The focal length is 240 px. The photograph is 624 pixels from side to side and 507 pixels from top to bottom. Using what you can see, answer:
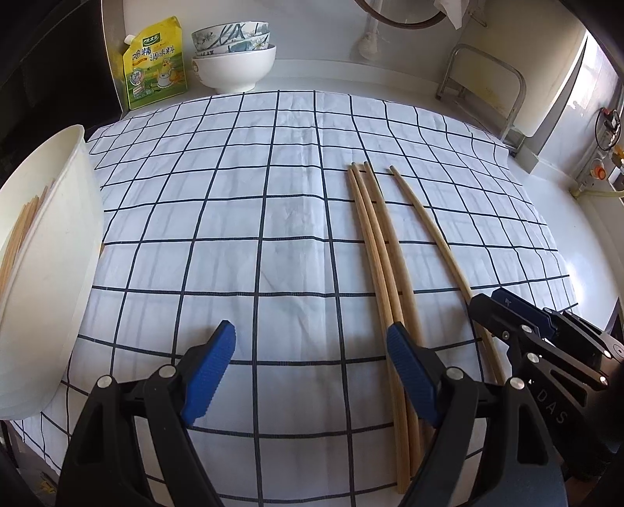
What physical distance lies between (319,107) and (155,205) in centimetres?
21.9

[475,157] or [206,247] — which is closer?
[206,247]

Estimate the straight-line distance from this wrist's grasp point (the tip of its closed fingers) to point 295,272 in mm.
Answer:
31

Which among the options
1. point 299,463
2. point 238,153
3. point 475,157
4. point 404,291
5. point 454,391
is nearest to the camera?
point 454,391

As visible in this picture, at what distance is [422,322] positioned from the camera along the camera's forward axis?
13.1 cm

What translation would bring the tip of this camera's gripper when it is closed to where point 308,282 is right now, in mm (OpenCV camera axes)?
(-1, -23, 7)

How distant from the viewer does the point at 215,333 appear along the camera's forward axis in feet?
0.32

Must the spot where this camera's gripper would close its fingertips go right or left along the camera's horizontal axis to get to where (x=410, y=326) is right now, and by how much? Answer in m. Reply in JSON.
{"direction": "right", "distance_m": 0.058}

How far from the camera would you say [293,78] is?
347 millimetres

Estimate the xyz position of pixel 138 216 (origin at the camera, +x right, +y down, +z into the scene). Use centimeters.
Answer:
(-14.0, -3.7, 15.5)

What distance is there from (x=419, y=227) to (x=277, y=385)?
0.15 m

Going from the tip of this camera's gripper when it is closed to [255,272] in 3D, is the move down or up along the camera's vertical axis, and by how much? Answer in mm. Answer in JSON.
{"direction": "up", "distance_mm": 29}

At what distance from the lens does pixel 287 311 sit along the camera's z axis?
0.418ft

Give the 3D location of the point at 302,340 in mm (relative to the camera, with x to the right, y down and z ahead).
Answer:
(-5, 41, 120)

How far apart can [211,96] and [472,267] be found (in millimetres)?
361

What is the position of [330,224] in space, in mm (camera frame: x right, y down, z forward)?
(13, -26, 163)

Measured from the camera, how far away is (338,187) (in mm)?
185

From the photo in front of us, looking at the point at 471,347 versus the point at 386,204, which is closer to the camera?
the point at 471,347

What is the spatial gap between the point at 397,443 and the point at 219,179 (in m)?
0.22

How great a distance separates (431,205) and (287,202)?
0.12m

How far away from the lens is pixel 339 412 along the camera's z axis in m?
0.10

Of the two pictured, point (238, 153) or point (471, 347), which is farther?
point (238, 153)

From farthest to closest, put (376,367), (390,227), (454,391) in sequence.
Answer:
(390,227)
(376,367)
(454,391)

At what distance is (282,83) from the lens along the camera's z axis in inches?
13.03

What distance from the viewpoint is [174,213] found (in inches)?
6.21

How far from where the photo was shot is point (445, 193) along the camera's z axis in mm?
198

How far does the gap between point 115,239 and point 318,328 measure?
17.0 cm
